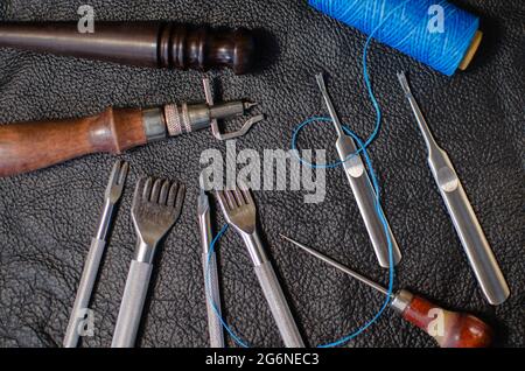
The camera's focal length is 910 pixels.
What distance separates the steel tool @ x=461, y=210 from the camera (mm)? About 457 millimeters.
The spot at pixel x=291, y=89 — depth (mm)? Roughly 473 millimeters.
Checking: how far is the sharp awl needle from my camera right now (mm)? The depth is 439 millimeters.
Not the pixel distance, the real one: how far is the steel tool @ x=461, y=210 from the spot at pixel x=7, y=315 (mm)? They're about 236 millimeters apart.
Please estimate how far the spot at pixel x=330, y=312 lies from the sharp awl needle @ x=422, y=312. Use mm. Around 47 millimeters.
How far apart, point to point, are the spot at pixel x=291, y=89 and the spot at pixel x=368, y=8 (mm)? Approximately 57 millimeters.
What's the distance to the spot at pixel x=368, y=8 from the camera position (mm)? The camera is 452 millimeters from the spot at pixel x=368, y=8.
